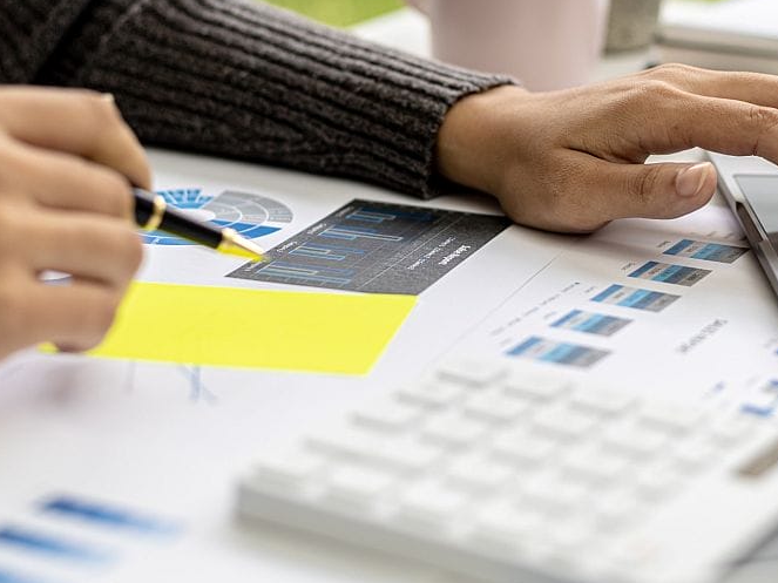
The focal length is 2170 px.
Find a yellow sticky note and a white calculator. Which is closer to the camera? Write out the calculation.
Yellow sticky note: pixel (255, 326), depth ≈ 71.7 cm
White calculator: pixel (622, 500), depth ≈ 60.0 cm
Comparison: 60.0 < 71.7
Closer to the camera: white calculator
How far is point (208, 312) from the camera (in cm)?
72.6
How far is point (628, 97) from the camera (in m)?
0.818
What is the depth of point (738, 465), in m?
0.614
